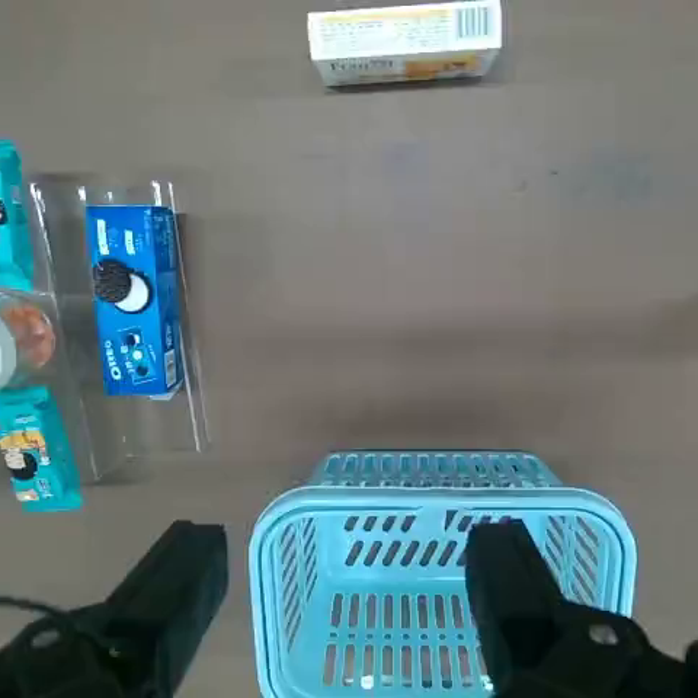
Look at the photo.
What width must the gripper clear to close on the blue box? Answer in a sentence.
It measures about 7.5 centimeters.
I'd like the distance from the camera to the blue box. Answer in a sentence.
That's 51.5 centimeters.
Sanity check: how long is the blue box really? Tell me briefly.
17.4 centimeters end to end.
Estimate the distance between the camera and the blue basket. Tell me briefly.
Around 57.8 centimeters.
